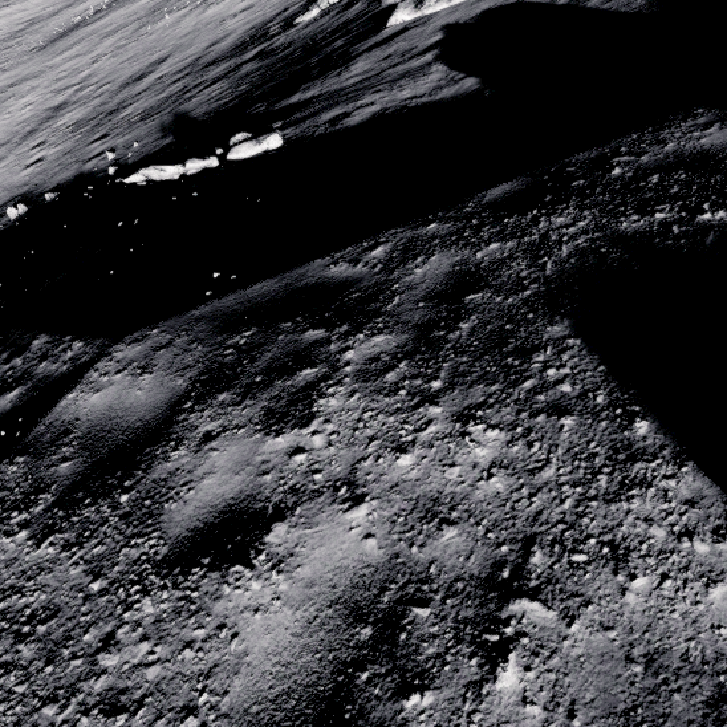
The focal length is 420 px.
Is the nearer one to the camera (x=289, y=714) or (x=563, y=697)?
(x=563, y=697)

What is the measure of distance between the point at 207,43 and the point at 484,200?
95.3 feet

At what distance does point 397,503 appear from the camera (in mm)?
2237

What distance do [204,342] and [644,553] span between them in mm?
3280

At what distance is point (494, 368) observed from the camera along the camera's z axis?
8.66ft

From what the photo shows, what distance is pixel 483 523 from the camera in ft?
6.71

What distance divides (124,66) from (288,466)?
3711 cm

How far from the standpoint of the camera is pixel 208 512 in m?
2.54

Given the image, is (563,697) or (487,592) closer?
(563,697)

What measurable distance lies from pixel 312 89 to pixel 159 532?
538 inches

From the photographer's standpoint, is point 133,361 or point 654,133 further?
point 654,133

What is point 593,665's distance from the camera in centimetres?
160

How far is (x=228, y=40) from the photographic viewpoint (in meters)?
23.7

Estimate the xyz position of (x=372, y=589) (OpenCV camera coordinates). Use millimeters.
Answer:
(46, 1078, 2010)

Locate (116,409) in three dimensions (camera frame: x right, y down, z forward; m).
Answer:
(-1.91, 0.36, 3.38)

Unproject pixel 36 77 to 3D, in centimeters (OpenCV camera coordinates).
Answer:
(-2704, -2367, 3648)

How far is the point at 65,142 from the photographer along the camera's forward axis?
78.5 ft

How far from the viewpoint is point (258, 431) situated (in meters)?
2.82

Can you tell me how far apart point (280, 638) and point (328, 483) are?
0.77 m

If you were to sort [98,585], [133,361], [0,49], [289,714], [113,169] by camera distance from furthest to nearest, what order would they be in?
1. [0,49]
2. [113,169]
3. [133,361]
4. [98,585]
5. [289,714]

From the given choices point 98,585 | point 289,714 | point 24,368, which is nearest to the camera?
point 289,714

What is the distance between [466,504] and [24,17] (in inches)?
3406

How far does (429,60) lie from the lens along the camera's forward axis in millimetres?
10410
